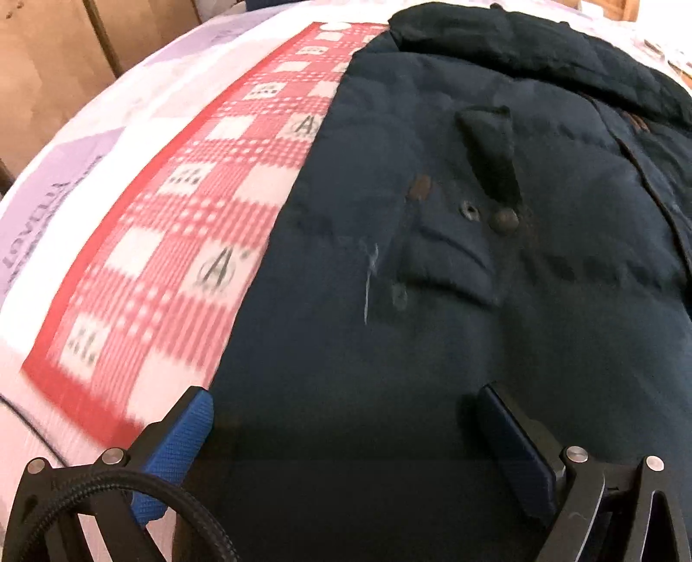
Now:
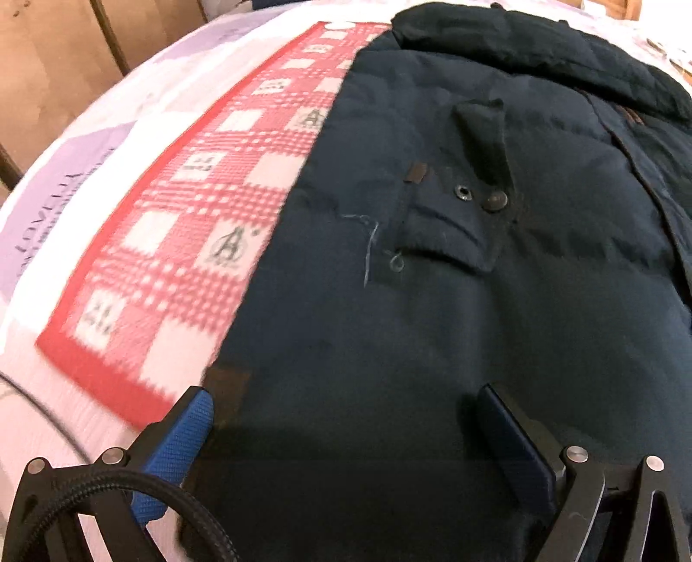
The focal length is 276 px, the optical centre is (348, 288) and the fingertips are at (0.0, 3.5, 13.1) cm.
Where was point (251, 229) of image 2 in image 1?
[240, 251]
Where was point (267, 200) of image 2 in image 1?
[258, 219]
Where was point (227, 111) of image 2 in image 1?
[217, 117]
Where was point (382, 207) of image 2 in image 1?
[383, 229]
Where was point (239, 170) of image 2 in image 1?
[229, 183]
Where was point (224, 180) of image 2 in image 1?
[212, 195]
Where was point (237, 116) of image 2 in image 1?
[227, 122]
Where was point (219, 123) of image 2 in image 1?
[209, 131]
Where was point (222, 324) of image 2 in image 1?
[211, 358]
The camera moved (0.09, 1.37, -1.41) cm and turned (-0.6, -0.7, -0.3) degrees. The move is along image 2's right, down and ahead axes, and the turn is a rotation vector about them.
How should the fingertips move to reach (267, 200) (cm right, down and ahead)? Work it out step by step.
In image 1: (258, 219)
Lens distortion: too large to triangulate
Depth by eye ≈ 16.6 cm
Right of the camera ≈ -5.2 cm
Down from the camera ≈ -5.7 cm
From the fingertips = (right, down, depth) - fingertips = (-5.2, -5.7, 16.6) - (0.0, 3.5, 13.1) = (-5.2, -9.2, 3.5) cm
Between the fingers? no
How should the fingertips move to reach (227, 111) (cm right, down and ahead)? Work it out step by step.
In image 1: (217, 117)
Lens distortion: too large to triangulate
Depth by eye ≈ 22.1 cm
Right of the camera ≈ -12.4 cm
Down from the camera ≈ -18.3 cm
From the fingertips = (right, down, depth) - fingertips = (-12.4, -18.3, 22.1) - (0.0, 3.5, 13.1) = (-12.4, -21.8, 9.0) cm
Between the fingers? no
